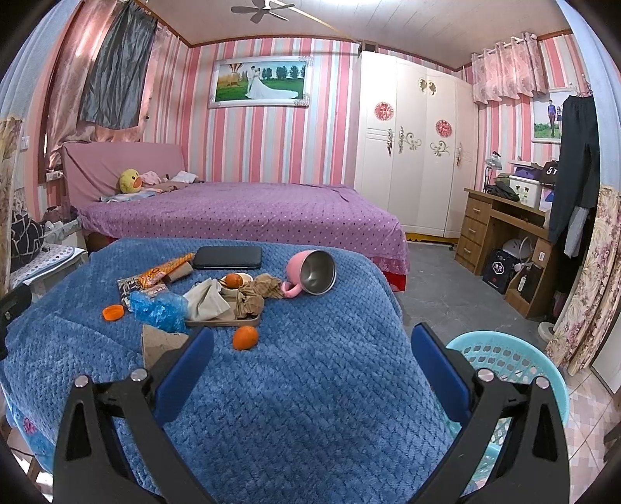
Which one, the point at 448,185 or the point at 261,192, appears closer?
the point at 261,192

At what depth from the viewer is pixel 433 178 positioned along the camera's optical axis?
2.364m

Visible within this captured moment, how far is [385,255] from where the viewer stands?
115.4cm

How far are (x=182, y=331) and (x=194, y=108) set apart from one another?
11.056 ft

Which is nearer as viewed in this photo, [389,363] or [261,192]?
[389,363]

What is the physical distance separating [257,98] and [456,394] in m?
3.286

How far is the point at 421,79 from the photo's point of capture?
195.7 centimetres

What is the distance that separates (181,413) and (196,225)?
1066mm

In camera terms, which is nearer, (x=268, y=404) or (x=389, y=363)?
(x=268, y=404)

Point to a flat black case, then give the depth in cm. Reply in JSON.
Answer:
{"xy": [228, 257], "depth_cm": 50.3}

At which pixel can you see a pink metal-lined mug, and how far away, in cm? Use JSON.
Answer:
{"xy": [313, 273], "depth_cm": 46.2}

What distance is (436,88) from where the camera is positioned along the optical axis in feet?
6.511

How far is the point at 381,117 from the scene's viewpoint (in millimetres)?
2142

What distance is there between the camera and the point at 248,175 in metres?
2.912

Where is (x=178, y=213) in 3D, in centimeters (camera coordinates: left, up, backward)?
(70.4, 21.8, -111.7)

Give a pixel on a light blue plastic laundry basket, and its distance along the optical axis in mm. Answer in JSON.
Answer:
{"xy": [505, 353], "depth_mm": 291}

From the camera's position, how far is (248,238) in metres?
1.131

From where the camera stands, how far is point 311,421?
19.3 cm

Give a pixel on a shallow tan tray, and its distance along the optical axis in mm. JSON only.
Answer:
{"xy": [225, 320], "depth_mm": 327}

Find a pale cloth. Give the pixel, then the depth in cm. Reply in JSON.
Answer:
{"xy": [206, 301], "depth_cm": 33.2}

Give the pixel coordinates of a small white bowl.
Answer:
[237,280]

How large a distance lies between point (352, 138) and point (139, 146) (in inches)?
93.43

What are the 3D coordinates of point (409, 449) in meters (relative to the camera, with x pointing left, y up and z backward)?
(-0.093, -0.185, -0.156)
